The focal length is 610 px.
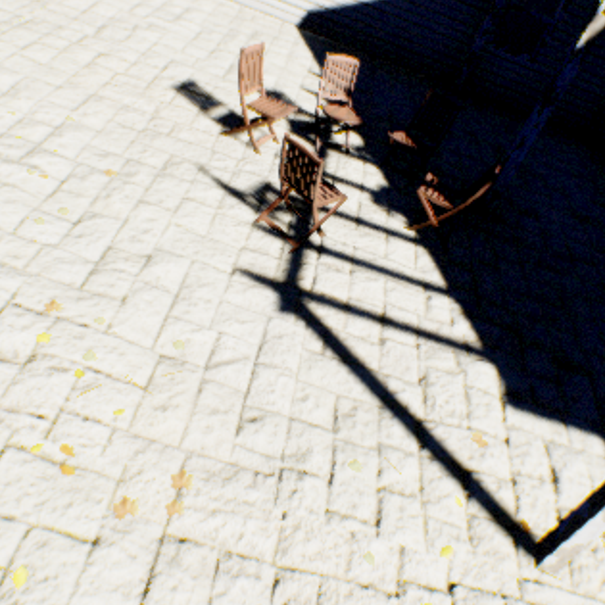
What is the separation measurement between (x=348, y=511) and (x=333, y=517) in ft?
0.43

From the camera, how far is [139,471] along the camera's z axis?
4.20 metres

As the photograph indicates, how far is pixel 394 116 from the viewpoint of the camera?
32.6ft

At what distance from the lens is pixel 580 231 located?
897cm

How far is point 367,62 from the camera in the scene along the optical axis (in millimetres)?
11442

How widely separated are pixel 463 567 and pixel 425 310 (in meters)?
2.67

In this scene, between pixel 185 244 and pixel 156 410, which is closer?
pixel 156 410

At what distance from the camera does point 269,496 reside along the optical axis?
437 centimetres

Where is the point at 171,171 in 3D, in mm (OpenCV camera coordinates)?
(-1448, -1475, 6792)

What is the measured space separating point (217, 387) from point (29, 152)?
10.9ft

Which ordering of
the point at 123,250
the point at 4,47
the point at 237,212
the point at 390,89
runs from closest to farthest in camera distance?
the point at 123,250 → the point at 237,212 → the point at 4,47 → the point at 390,89

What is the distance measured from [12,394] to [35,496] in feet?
2.57

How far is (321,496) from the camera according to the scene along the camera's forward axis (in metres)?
4.49

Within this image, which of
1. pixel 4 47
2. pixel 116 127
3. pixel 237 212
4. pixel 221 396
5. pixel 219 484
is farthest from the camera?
pixel 4 47

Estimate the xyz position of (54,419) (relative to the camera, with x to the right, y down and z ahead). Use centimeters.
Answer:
(-167, 77, 428)

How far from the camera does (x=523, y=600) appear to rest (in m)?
4.40

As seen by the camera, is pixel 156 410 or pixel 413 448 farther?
pixel 413 448

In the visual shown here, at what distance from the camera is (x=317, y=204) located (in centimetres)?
625

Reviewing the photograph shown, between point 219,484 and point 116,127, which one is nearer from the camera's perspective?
point 219,484

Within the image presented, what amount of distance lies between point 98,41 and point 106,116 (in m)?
2.09

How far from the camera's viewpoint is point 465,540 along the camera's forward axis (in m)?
4.60

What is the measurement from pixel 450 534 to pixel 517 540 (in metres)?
0.57

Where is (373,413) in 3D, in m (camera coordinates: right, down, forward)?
(0.60, 0.91, 5.19)
